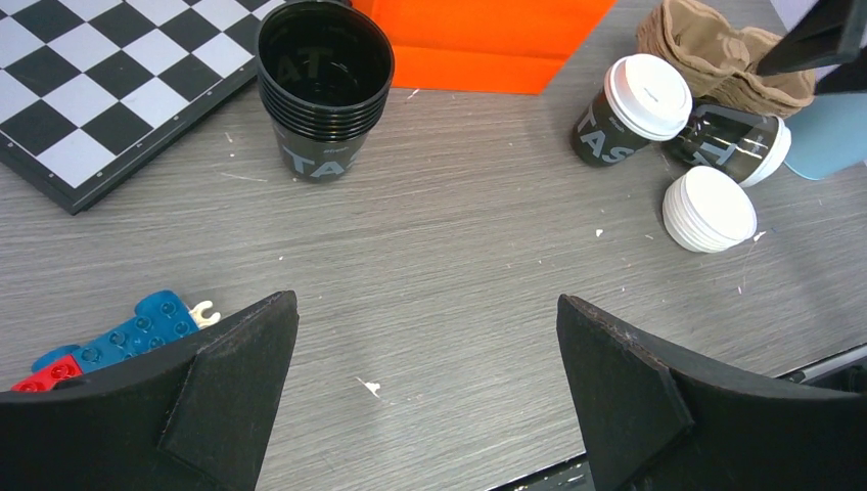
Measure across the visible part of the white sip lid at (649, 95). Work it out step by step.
Actual size ≈ 8.6 cm
Edge pixels: (616, 62), (682, 128)
Size in the image = √((682 − 616)² + (128 − 62)²) = 93 px
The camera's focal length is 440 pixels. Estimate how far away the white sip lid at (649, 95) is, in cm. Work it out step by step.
Depth = focal length × actual size ÷ size in the image = 440 × 8.6 ÷ 93 = 40.7 cm
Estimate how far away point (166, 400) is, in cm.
7.6
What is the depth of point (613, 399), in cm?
10.3
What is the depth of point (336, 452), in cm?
32.7
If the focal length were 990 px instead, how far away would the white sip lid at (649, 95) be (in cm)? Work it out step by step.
Depth = focal length × actual size ÷ size in the image = 990 × 8.6 ÷ 93 = 91.5 cm
